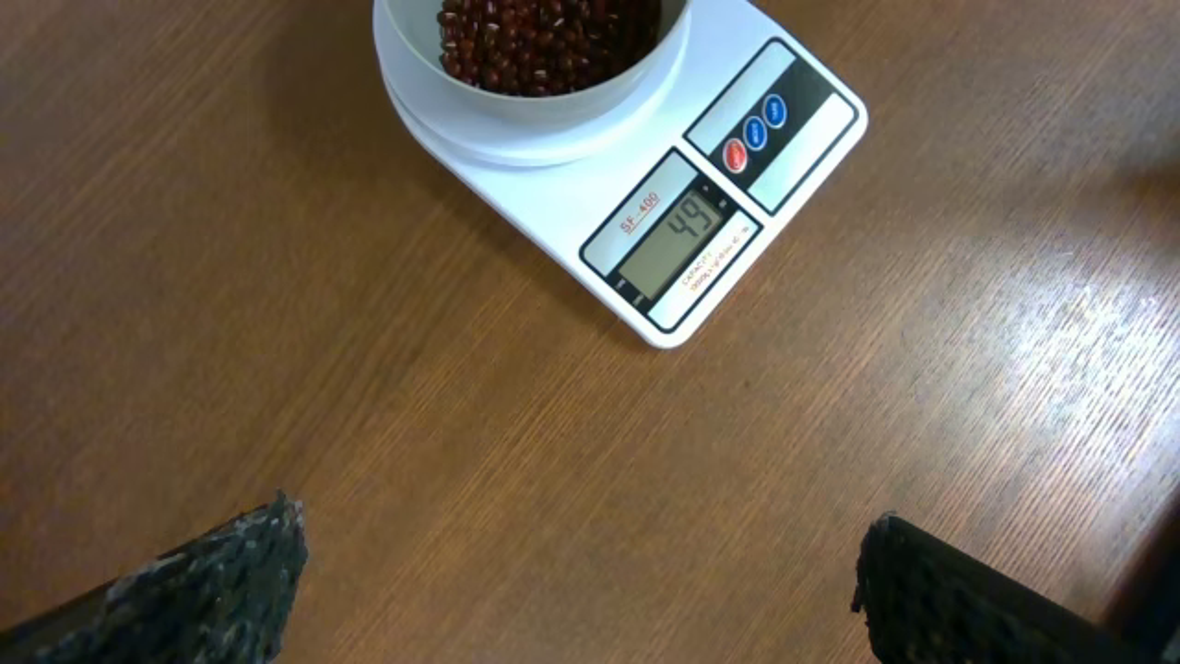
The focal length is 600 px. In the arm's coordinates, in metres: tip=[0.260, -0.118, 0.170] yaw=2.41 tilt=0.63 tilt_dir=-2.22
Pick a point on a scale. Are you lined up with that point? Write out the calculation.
Scale: at (657, 192)
Where the gripper would land if it went straight down: (609, 474)
Gap right in the image ≈ 0.022 m
Gap up in the image ≈ 0.127 m
Image right, in the arm's axes = (cos(yaw), sin(yaw)) = (cos(2.41), sin(2.41)) = (-0.744, 0.668)
Image up, in the arm's axes = (-sin(yaw), cos(yaw)) = (-0.668, -0.744)
Move = gap right · image right + gap up · image up = 0.022 · (-0.744, 0.668) + 0.127 · (-0.668, -0.744) = (-0.101, -0.080) m
Target = tip + move = (0.260, -0.118) + (-0.101, -0.080) = (0.159, -0.198) m
Distance to move = √((-0.101)² + (-0.080)²) = 0.129 m
Lined up (within 0.02 m)? 0.129 ≥ 0.02, so no
